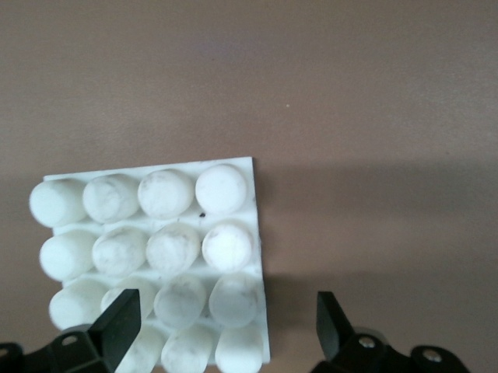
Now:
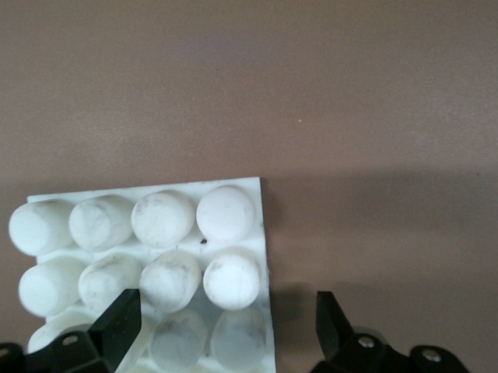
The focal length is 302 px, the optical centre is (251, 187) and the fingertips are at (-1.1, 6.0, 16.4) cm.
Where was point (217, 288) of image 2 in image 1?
[214, 254]
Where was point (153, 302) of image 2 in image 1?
[158, 267]
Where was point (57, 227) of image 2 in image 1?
[72, 202]
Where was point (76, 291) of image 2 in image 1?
[90, 258]
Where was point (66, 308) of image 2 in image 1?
[81, 275]
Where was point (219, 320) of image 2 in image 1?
[217, 283]
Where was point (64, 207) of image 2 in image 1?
[78, 185]
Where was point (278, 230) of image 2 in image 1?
[269, 205]
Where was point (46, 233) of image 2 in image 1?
[62, 207]
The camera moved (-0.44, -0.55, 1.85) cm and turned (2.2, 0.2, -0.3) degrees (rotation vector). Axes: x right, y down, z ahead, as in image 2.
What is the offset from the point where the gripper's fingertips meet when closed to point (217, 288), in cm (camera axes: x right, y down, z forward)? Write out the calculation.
Same point in image 1: (214, 254)
Lens distortion: small
With the camera's turn undone = (214, 254) rotated by (-2.2, -0.2, 0.3) degrees = (212, 266)
Disparity in y = 266 − 288 = -22 px
Pixels from centre = 266 − 187 = 79 px
Depth = (focal length × move down − pixels from centre × move ahead) ÷ disparity = (302 × (-0.55) − 79 × 1.85) ÷ (-22) = (-166.1 − 146.15) ÷ (-22) = -312.25 ÷ (-22) = 14.2 cm
Right of the camera = (x − centre x) × depth ÷ focal length = (217 − 251) × 14.2 ÷ 302 = -1.6 cm
Down from the camera = (y − centre y) × depth ÷ focal length = (288 − 187) × 14.2 ÷ 302 = 4.7 cm
Offset = (right, down, depth) − fingertips = (-1.6, 4.7, 14.2) − (-1.1, 6.0, 16.4) = (-0.5, -1.3, -2.2) cm
Between the fingers? maybe
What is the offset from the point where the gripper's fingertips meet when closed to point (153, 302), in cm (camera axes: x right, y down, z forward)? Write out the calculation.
Same point in image 1: (158, 267)
Lens distortion: small
With the camera's turn undone = (158, 267) rotated by (-2.2, -0.2, 0.3) degrees = (155, 279)
Disparity in y = 279 − 302 = -23 px
Pixels from centre = 279 − 187 = 92 px
Depth = (focal length × move down − pixels from centre × move ahead) ÷ disparity = (302 × (-0.55) − 92 × 1.85) ÷ (-23) = (-166.1 − 170.2) ÷ (-23) = -336.3 ÷ (-23) = 14.6 cm
Right of the camera = (x − centre x) × depth ÷ focal length = (153 − 251) × 14.6 ÷ 302 = -4.7 cm
Down from the camera = (y − centre y) × depth ÷ focal length = (302 − 187) × 14.6 ÷ 302 = 5.6 cm
Offset = (right, down, depth) − fingertips = (-4.7, 5.6, 14.6) − (-1.1, 6.0, 16.4) = (-3.6, -0.4, -1.8) cm
Between the fingers? maybe
